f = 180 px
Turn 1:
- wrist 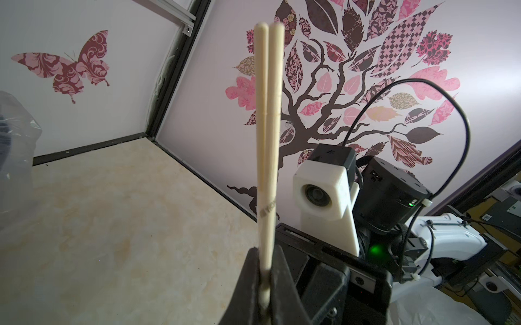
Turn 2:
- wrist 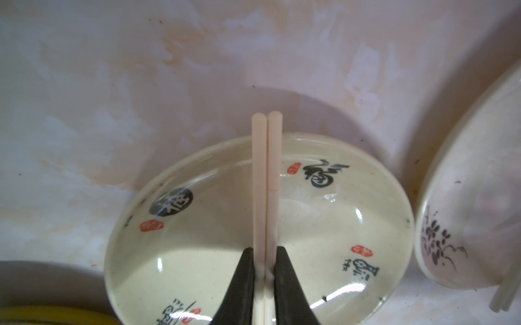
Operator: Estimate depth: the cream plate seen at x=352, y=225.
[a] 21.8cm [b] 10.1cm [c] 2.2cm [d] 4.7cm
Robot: [b] 10.1cm
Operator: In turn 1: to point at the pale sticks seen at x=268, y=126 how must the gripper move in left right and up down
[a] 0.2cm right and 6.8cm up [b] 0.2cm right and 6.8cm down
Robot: [a] 0.2cm right and 6.8cm up
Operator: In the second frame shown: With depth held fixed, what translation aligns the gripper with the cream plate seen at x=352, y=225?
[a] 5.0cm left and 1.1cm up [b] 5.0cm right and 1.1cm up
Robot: [b] 5.0cm right and 1.1cm up
